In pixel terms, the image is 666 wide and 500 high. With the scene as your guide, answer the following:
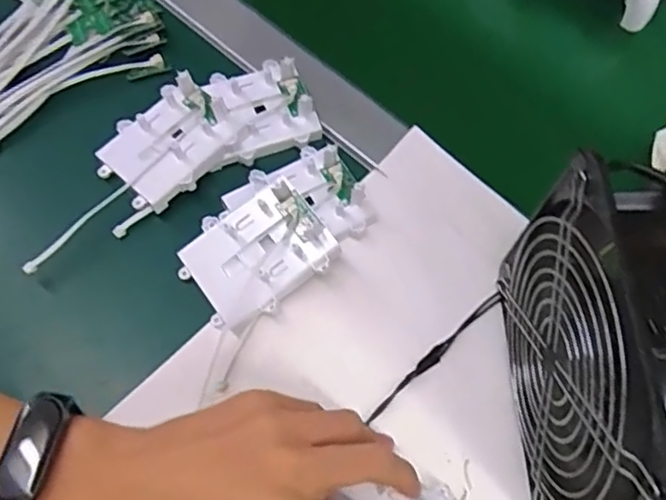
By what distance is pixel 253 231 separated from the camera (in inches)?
14.78

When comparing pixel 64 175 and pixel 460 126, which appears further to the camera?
pixel 460 126

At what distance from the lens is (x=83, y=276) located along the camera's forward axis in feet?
1.28

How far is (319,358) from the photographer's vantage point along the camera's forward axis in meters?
0.36

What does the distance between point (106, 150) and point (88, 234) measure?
0.06 meters

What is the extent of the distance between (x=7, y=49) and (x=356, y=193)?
0.864 feet

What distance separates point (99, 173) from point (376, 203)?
18.0 centimetres

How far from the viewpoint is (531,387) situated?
319 mm

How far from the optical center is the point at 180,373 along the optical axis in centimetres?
35.9

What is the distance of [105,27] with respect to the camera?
0.44 metres

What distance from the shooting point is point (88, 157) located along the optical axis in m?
0.40

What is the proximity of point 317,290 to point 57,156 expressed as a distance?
0.19 m

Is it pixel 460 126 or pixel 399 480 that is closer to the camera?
pixel 399 480

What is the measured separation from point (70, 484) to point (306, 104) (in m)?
0.26

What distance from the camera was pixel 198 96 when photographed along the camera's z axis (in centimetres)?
41.0

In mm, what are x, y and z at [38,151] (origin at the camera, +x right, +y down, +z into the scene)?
(-191, -64, 407)

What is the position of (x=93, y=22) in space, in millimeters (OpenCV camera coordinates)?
(-168, -159, 439)

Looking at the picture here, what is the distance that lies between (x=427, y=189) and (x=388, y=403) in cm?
14.3

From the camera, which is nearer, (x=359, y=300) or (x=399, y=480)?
(x=399, y=480)

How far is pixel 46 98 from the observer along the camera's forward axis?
16.48 inches

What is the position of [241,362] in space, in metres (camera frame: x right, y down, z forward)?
(-0.053, 0.065, 0.361)

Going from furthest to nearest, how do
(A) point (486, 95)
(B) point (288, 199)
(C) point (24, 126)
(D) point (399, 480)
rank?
(A) point (486, 95), (C) point (24, 126), (B) point (288, 199), (D) point (399, 480)

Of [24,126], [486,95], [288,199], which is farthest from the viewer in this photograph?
[486,95]
